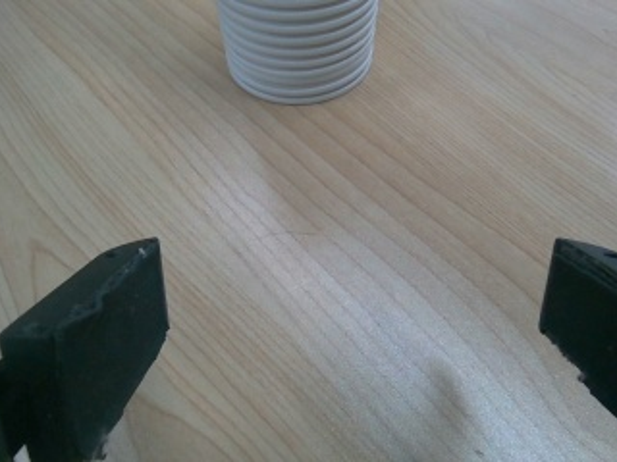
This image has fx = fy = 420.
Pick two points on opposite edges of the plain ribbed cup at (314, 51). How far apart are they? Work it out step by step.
Actual size: about 6.8 cm
Opposite edges: (226, 51), (373, 51)
Size in the image = 373 - 226 = 147 px
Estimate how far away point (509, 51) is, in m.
0.214
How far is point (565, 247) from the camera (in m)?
0.085
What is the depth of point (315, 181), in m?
0.173
